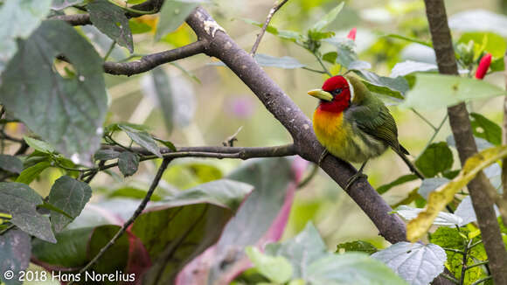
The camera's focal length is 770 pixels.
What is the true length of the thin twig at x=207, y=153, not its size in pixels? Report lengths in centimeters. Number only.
19.6
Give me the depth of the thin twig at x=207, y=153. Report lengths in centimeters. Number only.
69.2
